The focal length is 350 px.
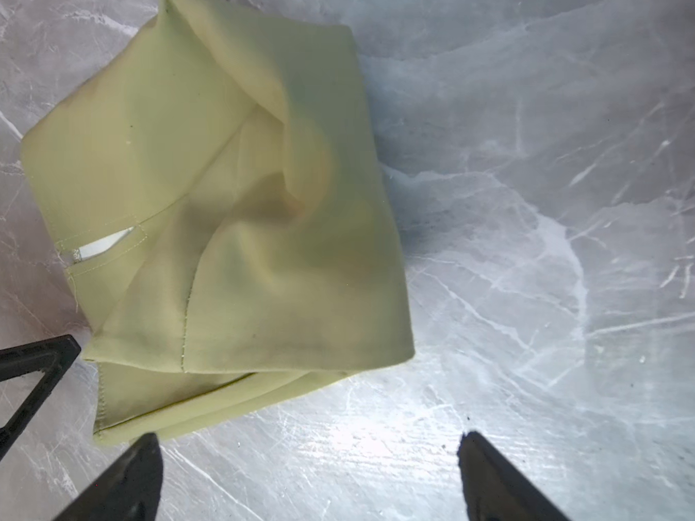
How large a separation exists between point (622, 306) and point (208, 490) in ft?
0.87

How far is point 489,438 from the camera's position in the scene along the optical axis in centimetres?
18.1

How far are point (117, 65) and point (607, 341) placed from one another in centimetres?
28.7

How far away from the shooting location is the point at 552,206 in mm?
163

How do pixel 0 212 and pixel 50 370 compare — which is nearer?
pixel 50 370

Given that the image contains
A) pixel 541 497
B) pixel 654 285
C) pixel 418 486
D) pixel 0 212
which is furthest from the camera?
pixel 0 212

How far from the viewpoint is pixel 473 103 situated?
0.17 meters

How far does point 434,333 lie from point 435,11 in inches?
5.75

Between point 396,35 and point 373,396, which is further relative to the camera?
point 373,396

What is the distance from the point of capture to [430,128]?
0.569 ft

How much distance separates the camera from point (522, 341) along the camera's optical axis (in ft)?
0.57

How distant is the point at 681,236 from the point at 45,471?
1.570ft

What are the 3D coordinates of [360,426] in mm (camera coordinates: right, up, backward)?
(6, -88, -201)

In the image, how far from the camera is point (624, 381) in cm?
16.4

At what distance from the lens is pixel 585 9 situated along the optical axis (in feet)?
0.50

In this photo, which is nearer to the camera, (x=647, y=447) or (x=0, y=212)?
(x=647, y=447)

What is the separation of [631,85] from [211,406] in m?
0.26

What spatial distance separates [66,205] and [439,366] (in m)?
0.27

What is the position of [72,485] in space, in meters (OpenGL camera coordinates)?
(-0.244, -0.187, -0.286)

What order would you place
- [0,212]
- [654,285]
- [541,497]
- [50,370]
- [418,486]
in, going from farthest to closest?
[0,212], [50,370], [418,486], [654,285], [541,497]

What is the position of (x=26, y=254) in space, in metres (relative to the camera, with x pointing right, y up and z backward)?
(-0.282, 0.004, -0.275)

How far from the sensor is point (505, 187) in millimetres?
167

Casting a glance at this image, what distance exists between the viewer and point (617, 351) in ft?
0.53
